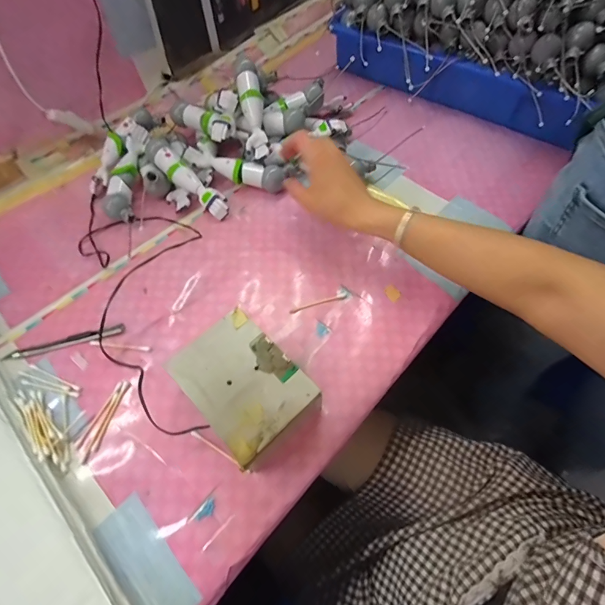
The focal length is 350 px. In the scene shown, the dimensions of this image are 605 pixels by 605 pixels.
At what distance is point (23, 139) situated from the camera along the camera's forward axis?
1.701ft

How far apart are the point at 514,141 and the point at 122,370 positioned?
645 mm

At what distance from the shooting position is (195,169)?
52.4 cm

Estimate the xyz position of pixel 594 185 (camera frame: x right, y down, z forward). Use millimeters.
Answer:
(290, -116, 352)

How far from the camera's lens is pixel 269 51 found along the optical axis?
700 mm

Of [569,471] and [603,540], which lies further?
[569,471]

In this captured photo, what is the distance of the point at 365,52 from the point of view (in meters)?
0.595

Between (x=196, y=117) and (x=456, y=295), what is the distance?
17.72 inches

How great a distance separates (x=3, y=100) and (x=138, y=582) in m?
0.604

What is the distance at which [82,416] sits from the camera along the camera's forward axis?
0.367m

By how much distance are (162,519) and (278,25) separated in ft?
2.845

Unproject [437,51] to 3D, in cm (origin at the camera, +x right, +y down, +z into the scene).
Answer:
(21.1, -39.1, 55.3)

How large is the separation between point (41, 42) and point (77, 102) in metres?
0.078

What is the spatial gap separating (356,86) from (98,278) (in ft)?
1.774

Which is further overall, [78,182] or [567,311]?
[78,182]

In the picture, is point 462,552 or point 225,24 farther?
point 225,24

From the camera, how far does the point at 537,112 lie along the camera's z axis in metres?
0.511

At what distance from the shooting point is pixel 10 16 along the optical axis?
435 mm

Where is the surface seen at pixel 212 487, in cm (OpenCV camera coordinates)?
(-8.4, 17.3, 33.1)

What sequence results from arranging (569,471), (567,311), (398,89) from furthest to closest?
(569,471), (398,89), (567,311)

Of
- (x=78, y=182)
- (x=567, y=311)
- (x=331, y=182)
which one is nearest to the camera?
(x=567, y=311)

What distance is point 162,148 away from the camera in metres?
0.489

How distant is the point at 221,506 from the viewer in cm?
32.4
